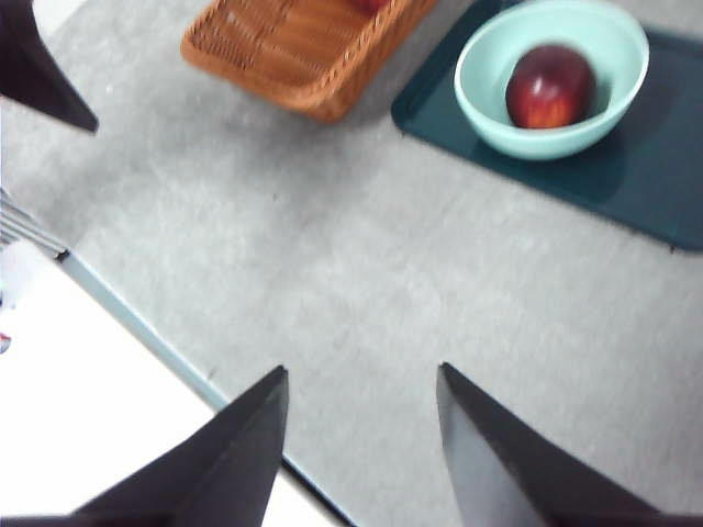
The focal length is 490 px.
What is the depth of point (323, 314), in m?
0.369
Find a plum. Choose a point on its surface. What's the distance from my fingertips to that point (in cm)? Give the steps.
Where the fingertips would meet: pixel (364, 380), depth ≈ 12.3 cm
Plum: pixel (549, 87), depth ≈ 32.6 cm
Forward = object depth − fingertip depth = 32.6 − 12.3 = 20.3 cm
Right of the fingertips ≈ 12.3 cm
Down from the fingertips ≈ -14.4 cm
Straight-line distance = √(forward² + right² + down²) = √(20.3² + 12.3² + (-14.4)²) = 27.8 cm
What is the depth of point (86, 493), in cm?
36.9
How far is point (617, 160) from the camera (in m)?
0.345
